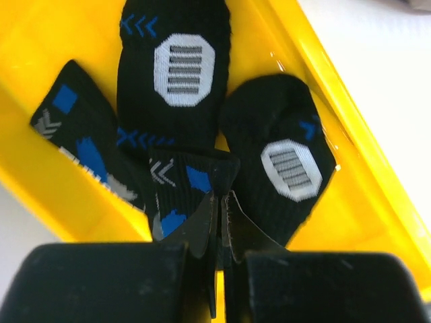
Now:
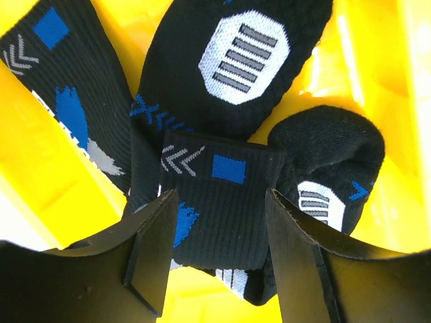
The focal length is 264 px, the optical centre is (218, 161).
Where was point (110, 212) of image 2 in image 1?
[135, 234]
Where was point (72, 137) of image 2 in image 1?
[95, 175]
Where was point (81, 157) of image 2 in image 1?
[103, 193]
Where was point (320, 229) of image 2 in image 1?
on the gripper
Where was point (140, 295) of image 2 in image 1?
on the gripper
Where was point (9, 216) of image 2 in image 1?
hidden
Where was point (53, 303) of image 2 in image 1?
on the gripper
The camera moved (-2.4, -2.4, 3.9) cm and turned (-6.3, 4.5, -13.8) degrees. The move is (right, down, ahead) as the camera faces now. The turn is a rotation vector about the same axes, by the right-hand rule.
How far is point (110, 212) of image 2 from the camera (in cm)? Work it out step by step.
In image 1: (135, 234)
Lens distortion: small
Without the rotation = (135, 234) rotated by (6.3, -4.5, 13.8) degrees = (102, 181)
Parallax in y = 181 - 212 = -31 px
Pixels from centre = 181 - 161 = 20 px
Depth = (focal length × move down - pixels from centre × move ahead) / parallax = (264 × (-2.4) - 20 × 3.9) / (-31) = (-633.6 - 78) / (-31) = -711.6 / (-31) = 23.0 cm
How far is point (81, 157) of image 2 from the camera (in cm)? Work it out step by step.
In image 1: (103, 193)
Lens distortion: small
Without the rotation = (103, 193) rotated by (6.3, -4.5, 13.8) degrees = (77, 133)
Parallax in y = 133 - 157 = -24 px
Pixels from centre = 133 - 161 = -28 px
Depth = (focal length × move down - pixels from centre × move ahead) / parallax = (264 × (-2.4) - (-28) × 3.9) / (-24) = (-633.6 - (-109.2)) / (-24) = -524.4 / (-24) = 21.8 cm
